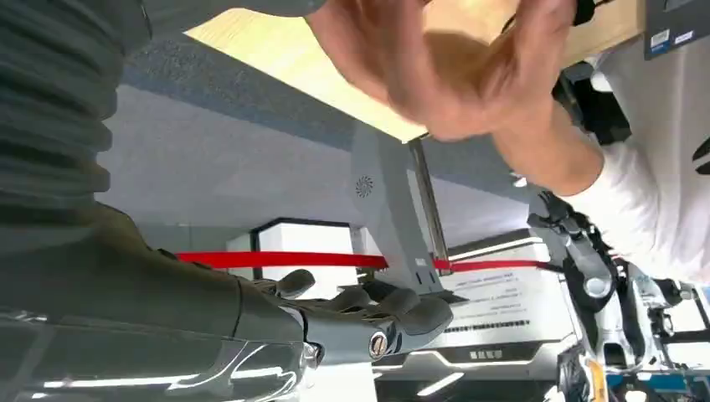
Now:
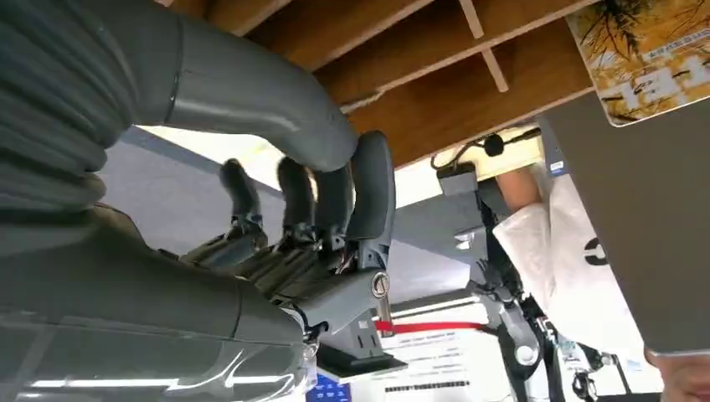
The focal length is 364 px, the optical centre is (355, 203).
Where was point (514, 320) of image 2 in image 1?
[583, 252]
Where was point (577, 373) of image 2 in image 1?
[651, 309]
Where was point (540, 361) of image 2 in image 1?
[613, 293]
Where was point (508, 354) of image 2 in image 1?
[576, 288]
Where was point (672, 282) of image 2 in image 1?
out of view
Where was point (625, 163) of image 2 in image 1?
out of view
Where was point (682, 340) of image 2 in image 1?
out of view
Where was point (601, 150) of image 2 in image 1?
out of view
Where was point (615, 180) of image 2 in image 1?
out of view
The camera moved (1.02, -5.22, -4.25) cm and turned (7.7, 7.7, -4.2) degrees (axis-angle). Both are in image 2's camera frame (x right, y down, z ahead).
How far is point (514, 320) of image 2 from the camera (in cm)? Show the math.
Same point in image 1: (583, 252)
Lens distortion: small
Without the rotation = (583, 252) rotated by (-7.7, -7.7, 4.2) degrees = (520, 312)
Shift in y = 312 − 320 = -8 px, too small to triangulate
Depth ≈ 172.6 cm
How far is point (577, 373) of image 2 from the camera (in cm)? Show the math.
Same point in image 1: (651, 309)
Lens distortion: small
Without the rotation = (651, 309) rotated by (-7.7, -7.7, 4.2) degrees = (580, 371)
Shift in x = 580 − 577 = 3 px, too small to triangulate
Depth ≈ 381.6 cm
